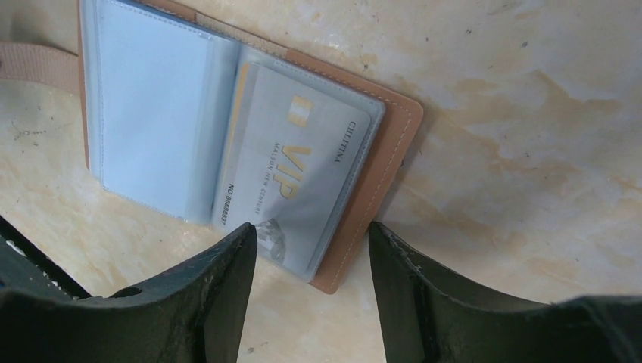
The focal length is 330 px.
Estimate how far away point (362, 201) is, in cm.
14.3
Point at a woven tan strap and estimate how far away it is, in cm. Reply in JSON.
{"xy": [34, 63], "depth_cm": 17.5}
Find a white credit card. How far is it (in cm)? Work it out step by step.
Pixel: (297, 131)
Opposite edges: (224, 152), (341, 190)
Apparent size = √((341 - 224)² + (190 - 152)²) = 123 px
Real size ≈ 5.6 cm
Distance from the camera = focal length × real size / apparent size = 330 × 5.6 / 123 = 15.0 cm
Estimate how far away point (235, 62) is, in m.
0.14
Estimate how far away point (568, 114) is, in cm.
11.1
